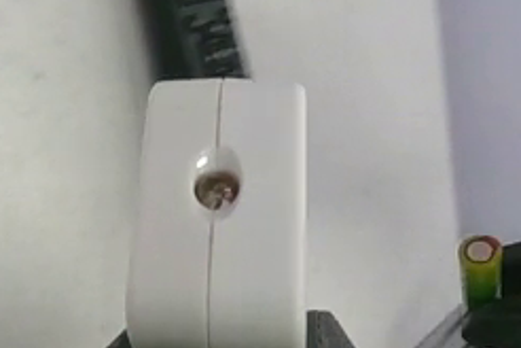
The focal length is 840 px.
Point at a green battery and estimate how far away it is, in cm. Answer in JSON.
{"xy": [479, 251], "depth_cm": 20.3}
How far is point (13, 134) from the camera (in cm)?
25.6
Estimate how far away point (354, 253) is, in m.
0.533
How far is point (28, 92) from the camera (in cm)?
26.3
